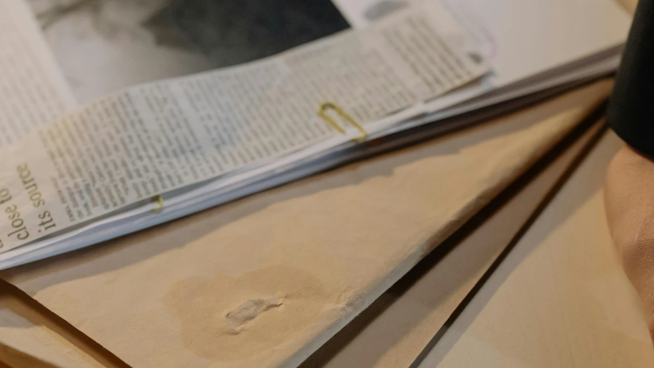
the depth at the brown paper envelope near (284, 260)? In cm, please.
=> I'd estimate 35.7 centimeters.
Could you estimate how far the newspaper near (201, 129) is from the camera? In cm, please.
=> 39.3 centimeters, roughly.
I'd like the distance from the camera to the surface at (145, 56). In cm, please.
=> Around 42.5 centimeters.
Tell me the distance between the camera and the surface at (531, 98). In cm, please.
=> Looks like 42.4 centimeters.
Based on this photo, what's the distance between the brown paper envelope near (284, 260) and the newspaper near (201, 129)? In cm, please.
=> Straight line: 7.9 centimeters.
distance from camera to the surface at (495, 51)? In cm, please.
=> Roughly 43.2 centimeters.
Where along the depth axis is the surface at (140, 52), counting from the camera? In cm, please.
=> Close to 42.7 centimeters.
